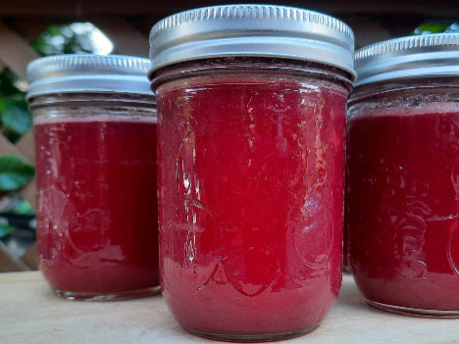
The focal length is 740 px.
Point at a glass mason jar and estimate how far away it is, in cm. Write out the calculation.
Pixel: (435, 172)
Edge pixels: (426, 315), (445, 34)
Apparent size = √((445 - 426)² + (315 - 34)²) = 282 px
Physical size ≈ 11.0 cm
Distance from the camera = focal length × physical size / apparent size = 740 × 11.0 / 282 = 28.9 cm
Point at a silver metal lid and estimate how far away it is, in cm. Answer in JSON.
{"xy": [444, 59], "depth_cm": 28.5}
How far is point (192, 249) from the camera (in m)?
0.27
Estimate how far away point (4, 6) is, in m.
0.43
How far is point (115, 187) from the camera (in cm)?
31.0
